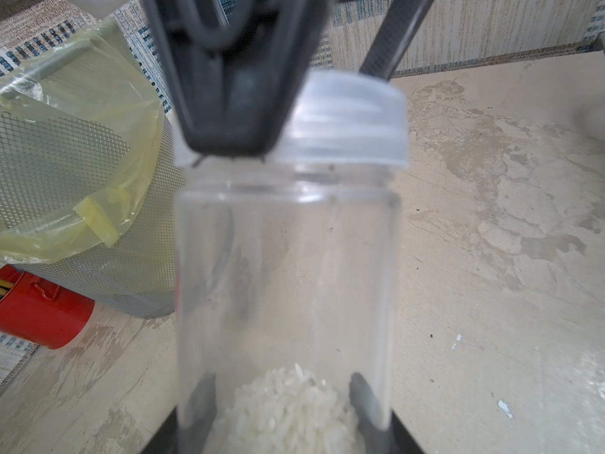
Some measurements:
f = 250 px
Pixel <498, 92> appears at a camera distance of 40.6 centimetres.
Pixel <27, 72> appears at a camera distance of 15.5 centimetres.
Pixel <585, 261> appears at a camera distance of 25.4 centimetres.
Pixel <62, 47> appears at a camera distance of 17.2 centimetres.
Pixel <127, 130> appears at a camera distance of 21.4 centimetres.
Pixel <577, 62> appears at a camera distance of 39.2 centimetres.
